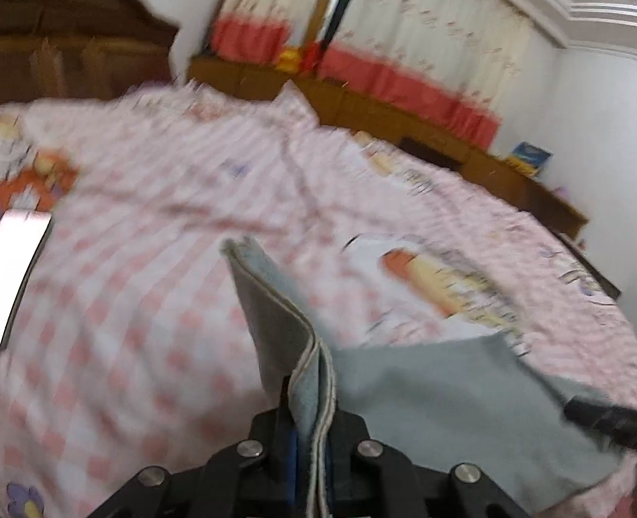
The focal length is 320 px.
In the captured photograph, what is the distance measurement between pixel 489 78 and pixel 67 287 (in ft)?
10.593

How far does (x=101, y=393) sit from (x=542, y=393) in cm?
46.1

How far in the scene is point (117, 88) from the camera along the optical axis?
0.893 metres

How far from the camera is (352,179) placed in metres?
0.681

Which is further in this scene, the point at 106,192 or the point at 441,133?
the point at 441,133

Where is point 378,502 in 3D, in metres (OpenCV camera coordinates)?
(0.015, 0.057, 0.057)

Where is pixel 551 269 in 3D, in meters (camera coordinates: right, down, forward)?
(0.702, 0.003, 0.764)

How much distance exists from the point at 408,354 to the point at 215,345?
6.38 inches

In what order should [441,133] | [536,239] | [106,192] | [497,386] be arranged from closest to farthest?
[497,386] → [106,192] → [536,239] → [441,133]

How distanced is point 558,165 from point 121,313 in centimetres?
314.0

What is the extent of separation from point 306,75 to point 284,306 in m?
2.400

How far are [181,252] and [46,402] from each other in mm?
204

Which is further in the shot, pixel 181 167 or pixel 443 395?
pixel 181 167

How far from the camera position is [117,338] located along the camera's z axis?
18.7cm

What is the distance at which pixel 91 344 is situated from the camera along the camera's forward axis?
17.4cm

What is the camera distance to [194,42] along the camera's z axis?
5.913 feet

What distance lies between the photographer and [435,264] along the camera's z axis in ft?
1.675

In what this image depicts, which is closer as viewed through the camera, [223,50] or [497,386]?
[497,386]

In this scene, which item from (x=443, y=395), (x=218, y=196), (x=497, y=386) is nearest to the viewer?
(x=443, y=395)

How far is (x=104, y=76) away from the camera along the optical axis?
2.587 ft

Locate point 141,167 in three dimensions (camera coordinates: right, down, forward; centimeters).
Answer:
(-26.3, -14.8, 41.3)

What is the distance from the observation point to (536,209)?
207.6 centimetres

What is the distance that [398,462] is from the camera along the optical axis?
68 millimetres
